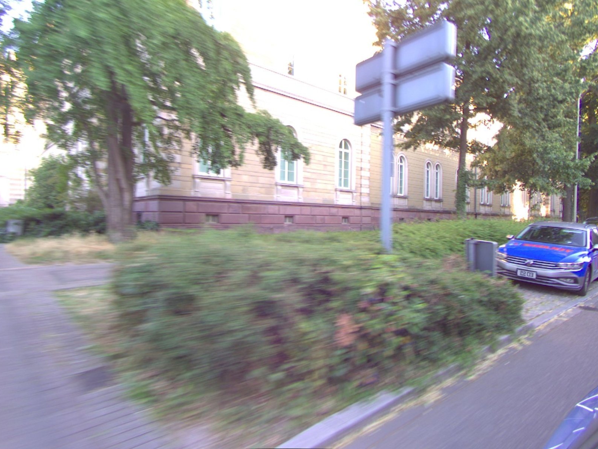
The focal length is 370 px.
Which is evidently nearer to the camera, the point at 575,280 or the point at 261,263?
the point at 261,263

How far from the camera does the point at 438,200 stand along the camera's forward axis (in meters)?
35.4

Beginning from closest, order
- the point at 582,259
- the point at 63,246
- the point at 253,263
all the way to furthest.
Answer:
the point at 253,263
the point at 582,259
the point at 63,246

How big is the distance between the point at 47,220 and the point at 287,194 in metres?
12.0

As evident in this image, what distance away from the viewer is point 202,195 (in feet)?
58.9

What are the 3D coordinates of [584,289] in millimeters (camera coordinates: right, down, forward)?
(6013, 1309, 7974)

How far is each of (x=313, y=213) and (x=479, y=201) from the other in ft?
87.4

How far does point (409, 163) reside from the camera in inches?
1253

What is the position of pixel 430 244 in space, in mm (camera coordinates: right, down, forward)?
(3285, 478, 9372)

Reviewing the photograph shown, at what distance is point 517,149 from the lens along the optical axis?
17.3 m

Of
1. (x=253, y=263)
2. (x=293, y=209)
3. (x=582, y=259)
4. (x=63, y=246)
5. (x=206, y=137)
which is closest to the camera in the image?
(x=253, y=263)

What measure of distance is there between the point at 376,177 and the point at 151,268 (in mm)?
26377

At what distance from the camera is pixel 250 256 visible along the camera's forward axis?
3.88 metres

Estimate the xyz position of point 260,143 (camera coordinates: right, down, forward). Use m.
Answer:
(-1.40, -2.84, 13.36)

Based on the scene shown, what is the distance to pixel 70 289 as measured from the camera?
594cm

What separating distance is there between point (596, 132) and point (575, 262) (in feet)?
67.3

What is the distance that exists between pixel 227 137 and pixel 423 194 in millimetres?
26104

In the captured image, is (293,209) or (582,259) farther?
(293,209)

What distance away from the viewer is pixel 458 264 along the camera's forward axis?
5.76 meters

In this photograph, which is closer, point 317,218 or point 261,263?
point 261,263

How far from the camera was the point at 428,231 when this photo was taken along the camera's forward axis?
10.3 m

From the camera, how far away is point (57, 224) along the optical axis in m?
13.8

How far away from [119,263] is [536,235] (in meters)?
10.5
